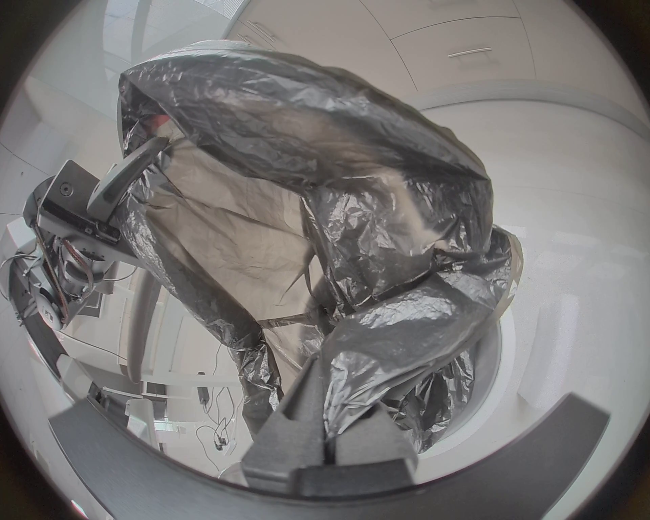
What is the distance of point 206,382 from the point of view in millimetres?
355
